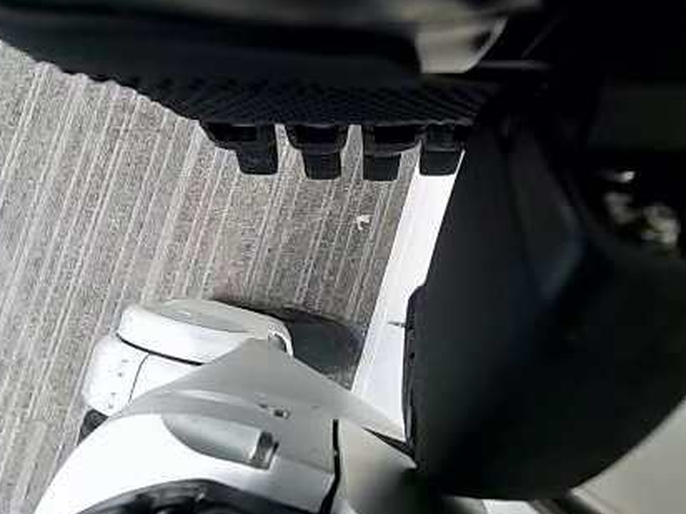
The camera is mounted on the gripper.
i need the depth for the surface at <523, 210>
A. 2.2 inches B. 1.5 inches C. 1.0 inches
A
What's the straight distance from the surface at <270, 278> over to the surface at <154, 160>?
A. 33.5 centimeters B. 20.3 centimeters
B
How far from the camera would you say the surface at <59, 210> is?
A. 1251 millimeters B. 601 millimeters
B
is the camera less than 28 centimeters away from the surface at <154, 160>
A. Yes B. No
B
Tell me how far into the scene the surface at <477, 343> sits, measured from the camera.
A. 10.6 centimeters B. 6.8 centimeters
B
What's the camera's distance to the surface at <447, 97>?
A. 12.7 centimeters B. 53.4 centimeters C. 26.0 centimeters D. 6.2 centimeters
D
